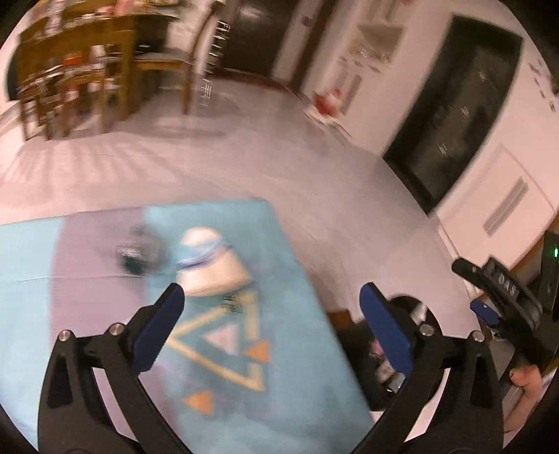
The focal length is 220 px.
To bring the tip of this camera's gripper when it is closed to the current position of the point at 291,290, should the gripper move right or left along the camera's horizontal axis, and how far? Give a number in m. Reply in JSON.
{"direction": "right", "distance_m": 0.030}

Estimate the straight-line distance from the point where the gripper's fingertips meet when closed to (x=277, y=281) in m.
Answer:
0.176

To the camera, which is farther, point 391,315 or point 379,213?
point 379,213

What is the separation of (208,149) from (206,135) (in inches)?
7.36

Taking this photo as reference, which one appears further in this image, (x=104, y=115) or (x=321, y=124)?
(x=321, y=124)

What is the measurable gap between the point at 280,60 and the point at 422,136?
304.2cm

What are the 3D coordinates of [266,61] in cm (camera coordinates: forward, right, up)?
(321.3, -8.6, 309.9)

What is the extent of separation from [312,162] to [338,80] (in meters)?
1.718

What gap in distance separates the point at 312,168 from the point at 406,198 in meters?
0.916

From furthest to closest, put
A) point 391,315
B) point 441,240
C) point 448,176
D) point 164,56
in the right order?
1. point 448,176
2. point 441,240
3. point 164,56
4. point 391,315

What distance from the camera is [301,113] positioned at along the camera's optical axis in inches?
86.99

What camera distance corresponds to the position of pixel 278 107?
2.106 meters

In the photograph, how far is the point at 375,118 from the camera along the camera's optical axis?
1.762m

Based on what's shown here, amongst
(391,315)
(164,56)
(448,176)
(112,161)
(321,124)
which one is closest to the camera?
(391,315)

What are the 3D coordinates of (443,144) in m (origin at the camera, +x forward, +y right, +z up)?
(1.517, 1.721, 0.798)

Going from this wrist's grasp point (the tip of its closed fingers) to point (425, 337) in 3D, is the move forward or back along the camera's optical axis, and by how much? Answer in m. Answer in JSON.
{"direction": "back", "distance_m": 0.073}

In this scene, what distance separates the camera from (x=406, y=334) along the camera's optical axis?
0.206 ft

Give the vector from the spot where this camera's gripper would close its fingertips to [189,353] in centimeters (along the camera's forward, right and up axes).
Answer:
(6.6, -9.1, -10.9)

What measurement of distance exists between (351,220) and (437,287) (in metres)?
0.656

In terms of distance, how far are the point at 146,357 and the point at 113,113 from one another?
1788 mm

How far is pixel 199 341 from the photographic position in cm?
21.0

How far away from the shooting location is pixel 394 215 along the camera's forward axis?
4.070 feet

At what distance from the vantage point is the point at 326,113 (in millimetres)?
2195

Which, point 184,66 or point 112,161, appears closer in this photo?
point 112,161

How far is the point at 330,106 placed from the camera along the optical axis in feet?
6.984

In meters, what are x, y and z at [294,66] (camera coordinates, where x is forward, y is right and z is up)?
(3.376, 0.467, 3.102)

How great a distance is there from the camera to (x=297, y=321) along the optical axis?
0.265 metres
